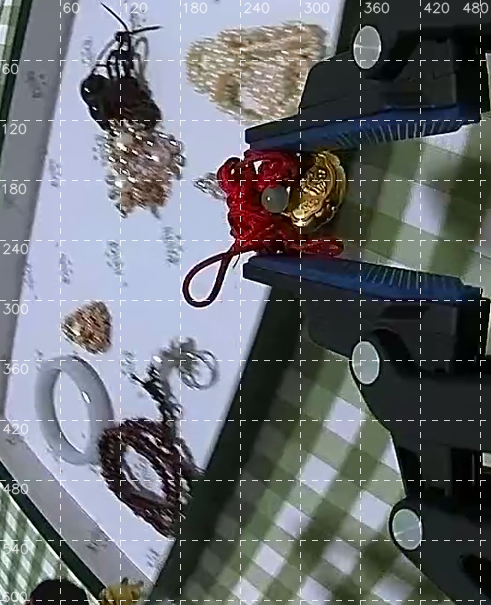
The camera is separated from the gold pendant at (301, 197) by 4.6 in.
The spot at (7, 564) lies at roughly 16.9 in from the camera.
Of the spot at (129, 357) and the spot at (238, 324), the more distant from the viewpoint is the spot at (129, 357).
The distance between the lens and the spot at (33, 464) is 14.0 in.
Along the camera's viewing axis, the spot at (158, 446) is 10.8 in out.
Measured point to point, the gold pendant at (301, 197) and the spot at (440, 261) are 3.5 in apart.
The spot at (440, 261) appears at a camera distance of 7.3 in.
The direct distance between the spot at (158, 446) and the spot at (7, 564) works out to 11.0 in.
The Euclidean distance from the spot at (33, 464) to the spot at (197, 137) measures 10.0 in.
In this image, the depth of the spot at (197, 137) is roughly 9.5 in.
